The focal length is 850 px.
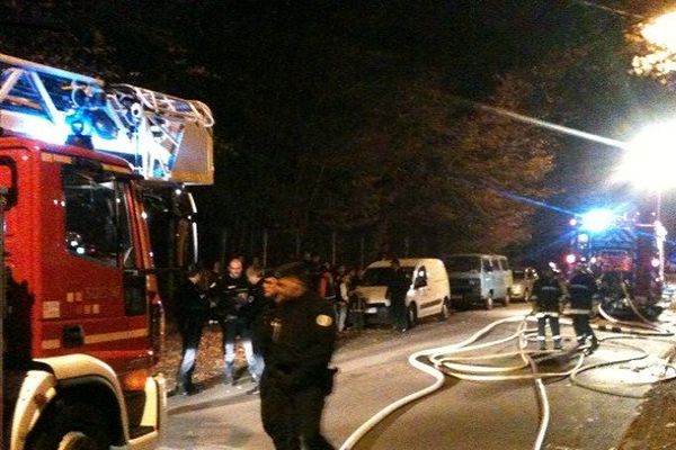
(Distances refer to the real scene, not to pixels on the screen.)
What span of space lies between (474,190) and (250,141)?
9863 mm

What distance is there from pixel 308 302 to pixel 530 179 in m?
24.3

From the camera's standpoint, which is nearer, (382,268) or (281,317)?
(281,317)

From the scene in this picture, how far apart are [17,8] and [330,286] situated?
26.0 ft

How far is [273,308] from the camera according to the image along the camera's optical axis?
6.36 metres

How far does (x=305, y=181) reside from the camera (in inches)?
864

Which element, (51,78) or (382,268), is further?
(382,268)

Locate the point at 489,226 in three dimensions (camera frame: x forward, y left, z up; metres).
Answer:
(31.53, -5.60, -0.06)

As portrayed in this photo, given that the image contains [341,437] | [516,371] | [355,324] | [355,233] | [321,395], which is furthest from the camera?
[355,233]

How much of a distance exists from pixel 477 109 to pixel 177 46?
44.2ft

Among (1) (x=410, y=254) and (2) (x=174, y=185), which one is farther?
(1) (x=410, y=254)

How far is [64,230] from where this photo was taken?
17.2ft

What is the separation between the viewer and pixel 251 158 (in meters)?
20.5

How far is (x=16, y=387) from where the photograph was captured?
4.85m

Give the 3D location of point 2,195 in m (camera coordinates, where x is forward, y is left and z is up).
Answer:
(4.61, 1.81, 0.16)

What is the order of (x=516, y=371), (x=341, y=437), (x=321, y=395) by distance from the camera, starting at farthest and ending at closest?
(x=516, y=371) > (x=341, y=437) > (x=321, y=395)

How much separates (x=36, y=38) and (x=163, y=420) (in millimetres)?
7790

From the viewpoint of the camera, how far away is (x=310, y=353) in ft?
19.1

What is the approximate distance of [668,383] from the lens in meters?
11.3

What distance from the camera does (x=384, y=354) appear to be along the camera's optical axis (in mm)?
14820

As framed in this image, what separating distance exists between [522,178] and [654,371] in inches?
658

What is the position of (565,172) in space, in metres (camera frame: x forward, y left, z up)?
(37.19, -9.89, 2.28)

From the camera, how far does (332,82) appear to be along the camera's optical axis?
19.9 meters
